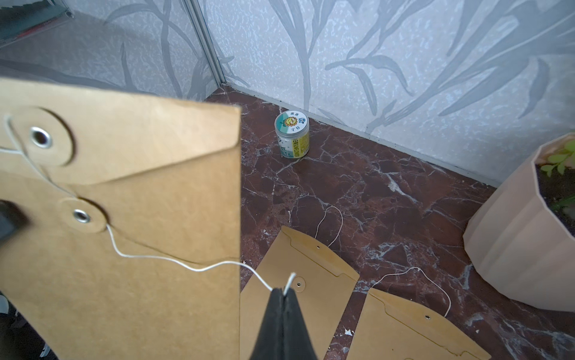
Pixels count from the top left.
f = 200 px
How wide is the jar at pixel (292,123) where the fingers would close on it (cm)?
About 7.7 cm.
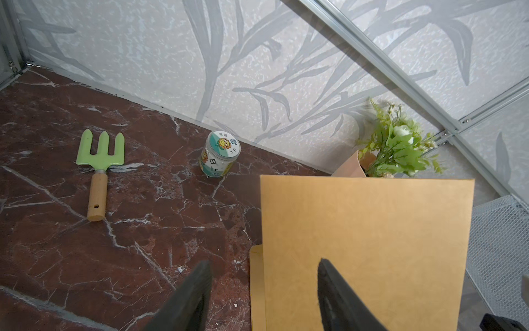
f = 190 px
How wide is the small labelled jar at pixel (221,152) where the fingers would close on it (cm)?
About 7.7 cm.
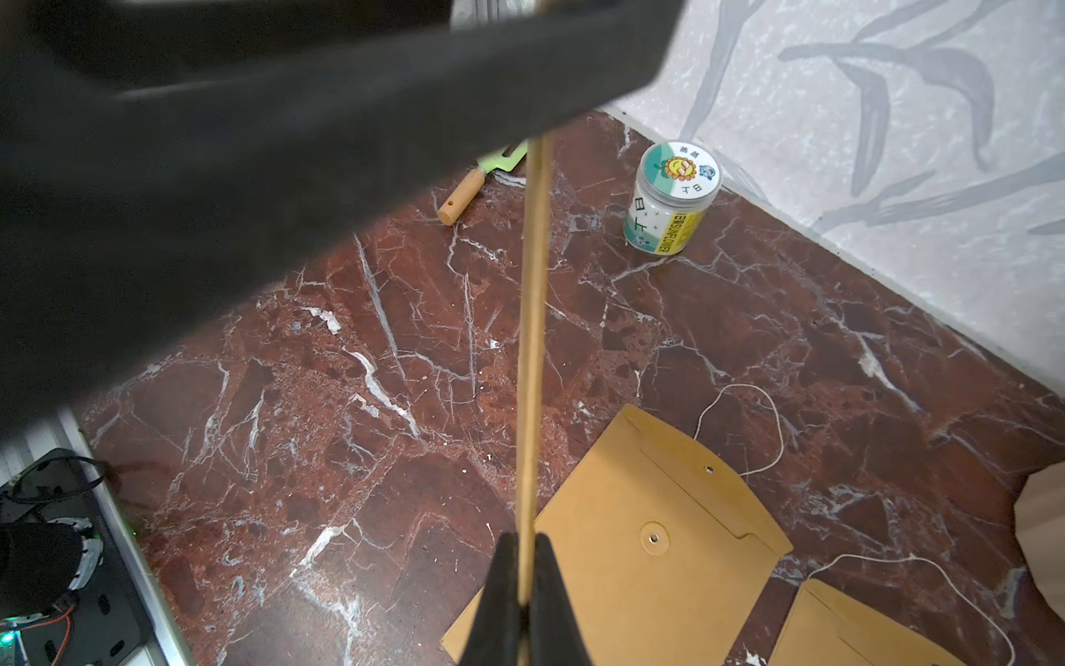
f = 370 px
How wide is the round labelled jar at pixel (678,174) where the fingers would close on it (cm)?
About 7.4 cm.
